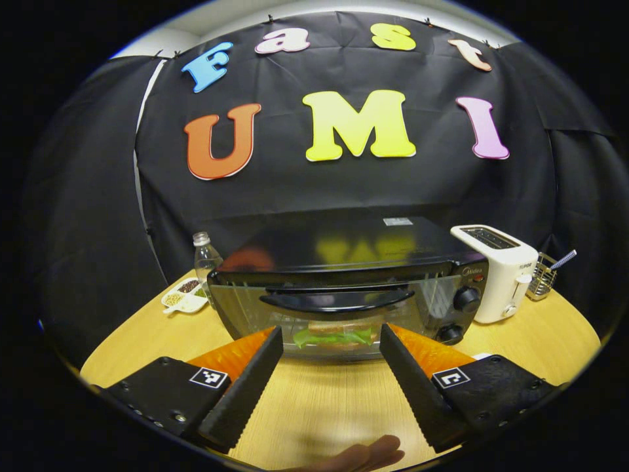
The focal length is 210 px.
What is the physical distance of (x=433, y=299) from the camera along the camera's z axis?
0.180m

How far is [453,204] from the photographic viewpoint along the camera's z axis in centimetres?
52.8

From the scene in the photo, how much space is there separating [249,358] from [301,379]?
204 millimetres

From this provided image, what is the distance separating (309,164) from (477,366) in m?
0.623

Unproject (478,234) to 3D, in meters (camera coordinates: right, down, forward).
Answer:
(0.311, -0.006, 0.310)

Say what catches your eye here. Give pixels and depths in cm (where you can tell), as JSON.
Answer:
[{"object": "door handle", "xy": [336, 300], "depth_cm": 16.6}, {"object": "bottle", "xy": [205, 257], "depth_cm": 31.8}, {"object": "wire holder", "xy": [543, 279]}, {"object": "sandwich", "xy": [337, 332], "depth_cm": 22.4}, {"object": "white toaster", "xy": [497, 269], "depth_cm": 21.2}, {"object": "table", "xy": [540, 334]}]

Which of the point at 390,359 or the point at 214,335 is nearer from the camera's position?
the point at 390,359

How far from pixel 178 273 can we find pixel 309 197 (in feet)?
2.092

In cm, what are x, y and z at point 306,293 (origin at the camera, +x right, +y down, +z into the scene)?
(-0.8, 6.0, 18.6)

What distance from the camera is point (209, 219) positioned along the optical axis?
2.151ft

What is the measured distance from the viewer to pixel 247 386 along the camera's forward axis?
0.229 ft

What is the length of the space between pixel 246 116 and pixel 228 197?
0.322 metres

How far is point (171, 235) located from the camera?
0.688 m

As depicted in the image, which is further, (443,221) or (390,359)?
(443,221)

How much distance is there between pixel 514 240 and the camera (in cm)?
24.7

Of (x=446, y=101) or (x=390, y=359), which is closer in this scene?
(x=390, y=359)

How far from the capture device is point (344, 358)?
0.236 meters

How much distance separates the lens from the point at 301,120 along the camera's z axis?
0.564 metres
